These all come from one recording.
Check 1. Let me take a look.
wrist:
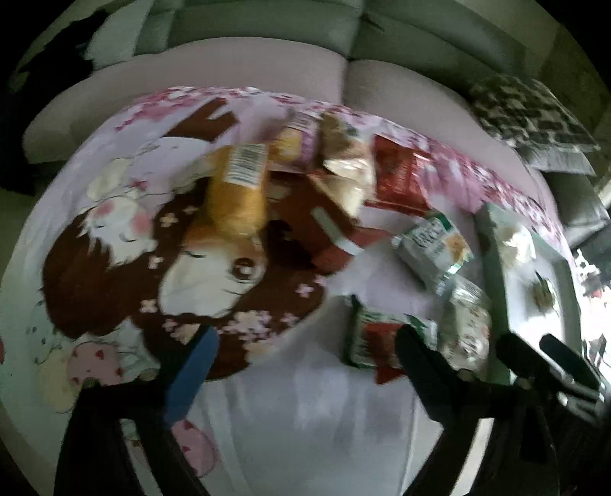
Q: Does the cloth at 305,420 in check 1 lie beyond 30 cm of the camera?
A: No.
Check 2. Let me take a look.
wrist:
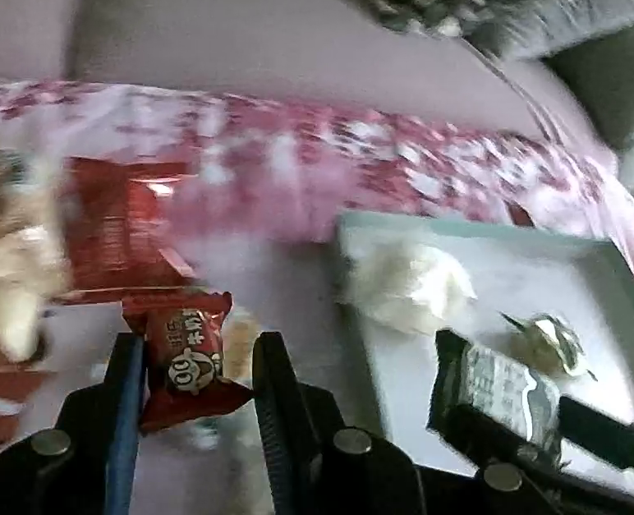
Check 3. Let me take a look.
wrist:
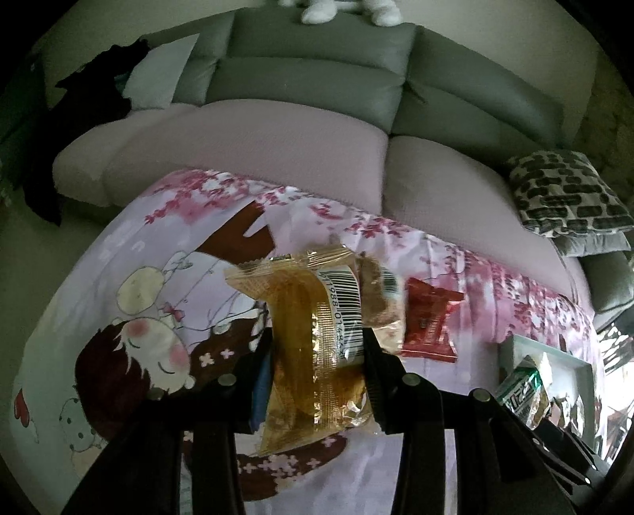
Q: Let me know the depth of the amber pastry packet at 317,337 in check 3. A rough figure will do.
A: 10 cm.
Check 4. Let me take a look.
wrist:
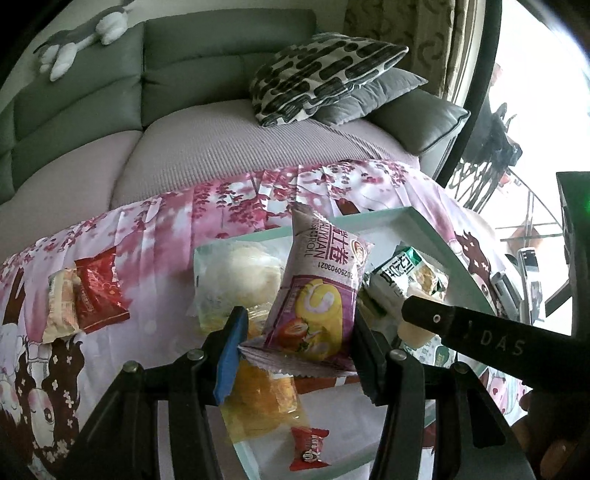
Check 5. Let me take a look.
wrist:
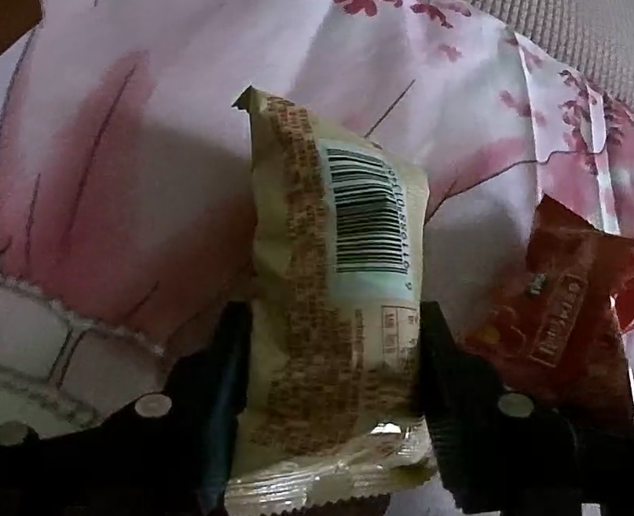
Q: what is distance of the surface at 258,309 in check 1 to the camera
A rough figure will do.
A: 16 cm.
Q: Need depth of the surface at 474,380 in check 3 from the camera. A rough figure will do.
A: 22 cm.
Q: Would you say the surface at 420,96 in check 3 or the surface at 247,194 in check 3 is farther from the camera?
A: The surface at 420,96 in check 3.
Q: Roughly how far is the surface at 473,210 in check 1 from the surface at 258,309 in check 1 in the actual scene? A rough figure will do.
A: 29 cm.
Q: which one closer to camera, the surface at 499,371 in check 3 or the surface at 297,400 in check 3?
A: The surface at 297,400 in check 3.
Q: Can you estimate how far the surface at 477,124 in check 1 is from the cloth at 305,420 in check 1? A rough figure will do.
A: 69 cm.
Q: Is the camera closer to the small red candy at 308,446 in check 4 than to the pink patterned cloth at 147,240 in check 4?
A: Yes.
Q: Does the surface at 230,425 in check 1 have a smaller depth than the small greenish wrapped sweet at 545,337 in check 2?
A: Yes.
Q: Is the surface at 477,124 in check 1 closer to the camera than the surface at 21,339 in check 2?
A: No.
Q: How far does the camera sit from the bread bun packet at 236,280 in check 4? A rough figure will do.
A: 17 cm.
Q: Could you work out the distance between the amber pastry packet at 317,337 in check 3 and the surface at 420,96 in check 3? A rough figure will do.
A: 93 cm.
